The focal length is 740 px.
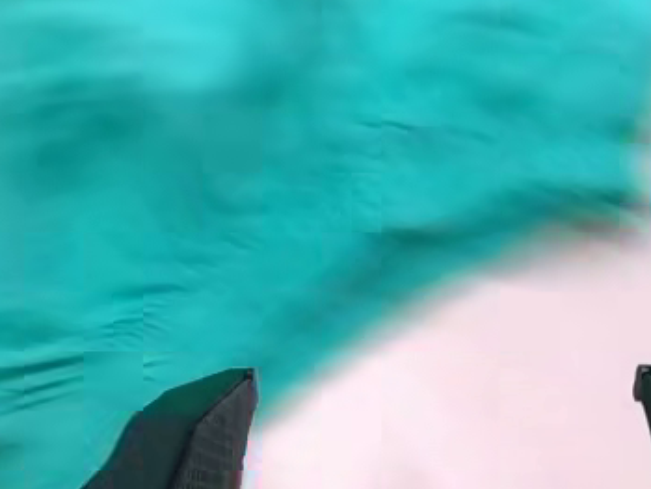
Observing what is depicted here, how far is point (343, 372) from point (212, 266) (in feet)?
0.143

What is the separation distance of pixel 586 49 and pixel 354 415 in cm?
17.8

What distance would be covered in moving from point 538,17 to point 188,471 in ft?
0.822

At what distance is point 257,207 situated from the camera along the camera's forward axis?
8.01 inches

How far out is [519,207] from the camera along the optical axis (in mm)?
242

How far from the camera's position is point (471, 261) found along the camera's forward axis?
22.4 centimetres

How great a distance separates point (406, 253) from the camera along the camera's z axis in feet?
0.709

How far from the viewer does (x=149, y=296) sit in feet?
0.597

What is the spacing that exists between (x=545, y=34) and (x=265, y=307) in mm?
158

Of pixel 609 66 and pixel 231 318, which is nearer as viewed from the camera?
pixel 231 318

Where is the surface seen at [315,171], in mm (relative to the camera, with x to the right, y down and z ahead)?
(-3, -20, 215)

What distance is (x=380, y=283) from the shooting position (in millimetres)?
208

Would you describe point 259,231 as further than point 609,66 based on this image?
No

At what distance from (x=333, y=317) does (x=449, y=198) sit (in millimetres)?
59

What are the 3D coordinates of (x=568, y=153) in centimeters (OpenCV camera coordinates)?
(8.6, -3.2, 25.9)

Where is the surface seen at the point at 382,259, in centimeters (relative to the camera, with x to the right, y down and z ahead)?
(1.7, 0.5, 21.2)

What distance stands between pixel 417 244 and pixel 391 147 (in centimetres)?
3.2

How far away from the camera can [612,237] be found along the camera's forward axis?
25.4 centimetres

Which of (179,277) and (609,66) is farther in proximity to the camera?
(609,66)

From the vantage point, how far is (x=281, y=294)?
0.640ft

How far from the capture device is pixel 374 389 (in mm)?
191
